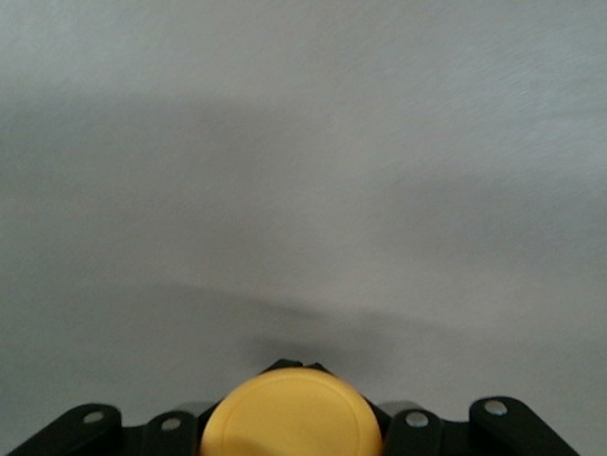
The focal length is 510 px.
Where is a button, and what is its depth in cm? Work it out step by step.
Pixel: (294, 438)
Opposite edges: (202, 435), (380, 435)
Apparent size = 380 - 202 = 178 px
Actual size ≈ 3.8 cm
Depth = focal length * actual size / apparent size = 510 * 3.8 / 178 = 10.9 cm
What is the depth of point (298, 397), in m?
0.114
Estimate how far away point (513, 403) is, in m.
0.115
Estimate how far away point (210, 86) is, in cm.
17.8
